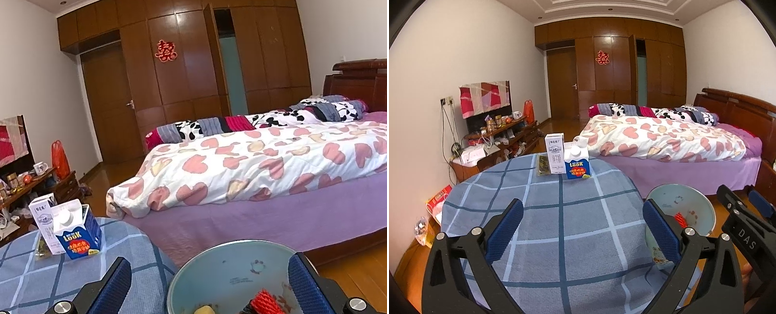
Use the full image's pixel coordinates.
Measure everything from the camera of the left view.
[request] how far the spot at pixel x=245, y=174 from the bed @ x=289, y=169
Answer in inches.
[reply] Measured in 3D, the distance from the spot at pixel x=245, y=174 to the bed @ x=289, y=169 is 6.5 in.
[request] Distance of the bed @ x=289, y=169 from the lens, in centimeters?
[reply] The bed @ x=289, y=169 has a depth from the camera of 84.8 cm.
